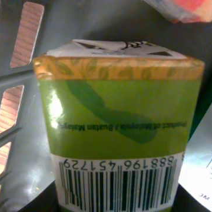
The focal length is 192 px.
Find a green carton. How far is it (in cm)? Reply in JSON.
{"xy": [118, 118], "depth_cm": 5.0}
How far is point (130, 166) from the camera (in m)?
0.054
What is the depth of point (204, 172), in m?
0.098
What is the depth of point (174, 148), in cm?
5.5
